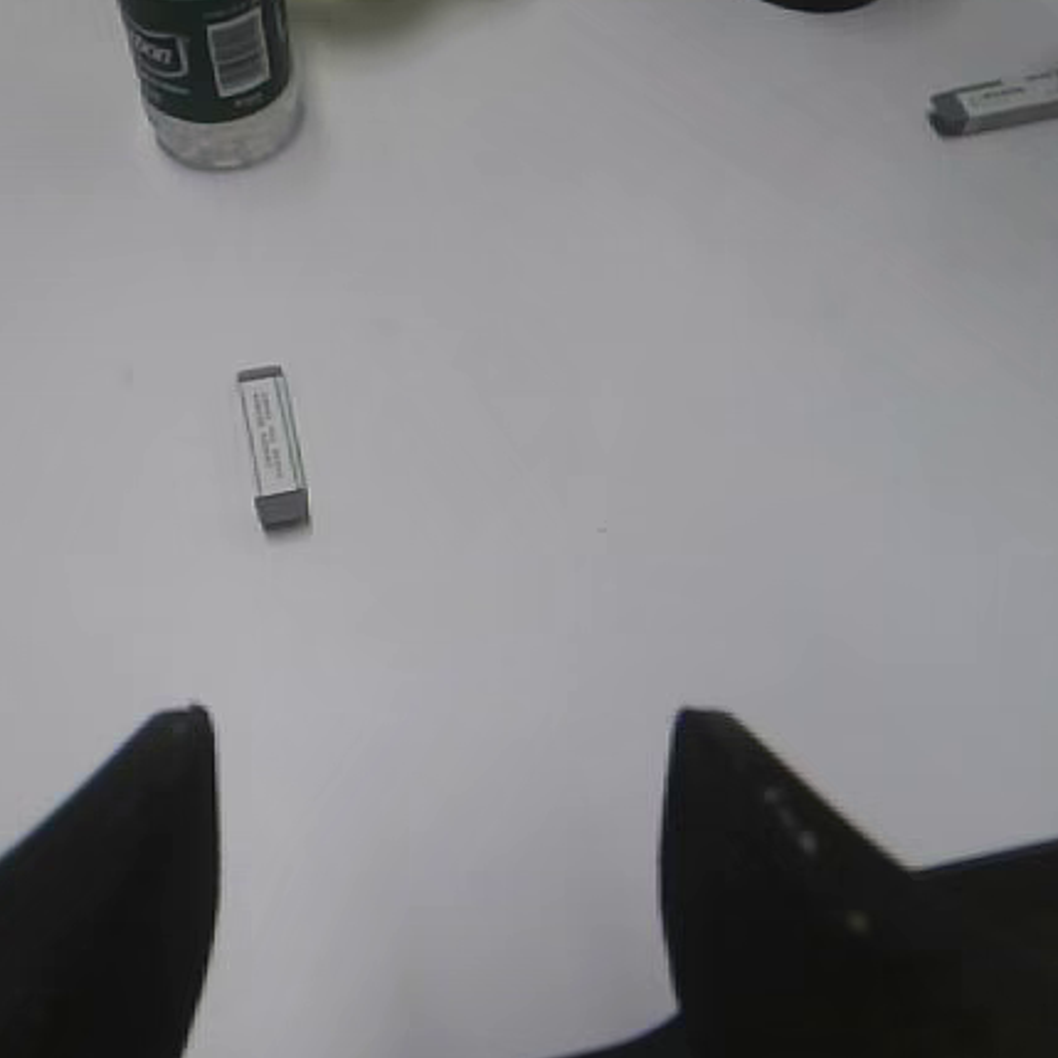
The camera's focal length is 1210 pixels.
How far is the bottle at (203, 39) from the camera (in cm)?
41.4
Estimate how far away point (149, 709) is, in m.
0.334
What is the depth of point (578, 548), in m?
0.361
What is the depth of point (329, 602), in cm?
35.1
